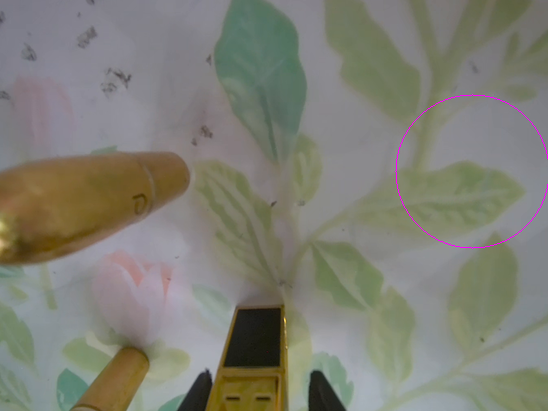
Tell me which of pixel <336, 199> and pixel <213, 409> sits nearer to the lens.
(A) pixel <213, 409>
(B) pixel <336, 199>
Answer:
(A) pixel <213, 409>
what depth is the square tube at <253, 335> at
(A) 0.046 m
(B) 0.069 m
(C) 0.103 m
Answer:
(C) 0.103 m
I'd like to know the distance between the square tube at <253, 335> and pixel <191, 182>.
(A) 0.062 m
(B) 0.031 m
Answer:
(A) 0.062 m
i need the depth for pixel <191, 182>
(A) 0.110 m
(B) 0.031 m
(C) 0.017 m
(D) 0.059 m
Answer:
(A) 0.110 m
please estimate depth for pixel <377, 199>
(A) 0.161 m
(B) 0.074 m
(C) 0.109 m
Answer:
(C) 0.109 m
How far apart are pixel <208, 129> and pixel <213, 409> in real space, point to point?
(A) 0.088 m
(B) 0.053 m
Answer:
(A) 0.088 m
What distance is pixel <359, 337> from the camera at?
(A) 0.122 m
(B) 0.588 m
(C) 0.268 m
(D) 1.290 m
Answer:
(A) 0.122 m
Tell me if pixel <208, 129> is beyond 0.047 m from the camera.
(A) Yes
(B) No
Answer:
(A) Yes
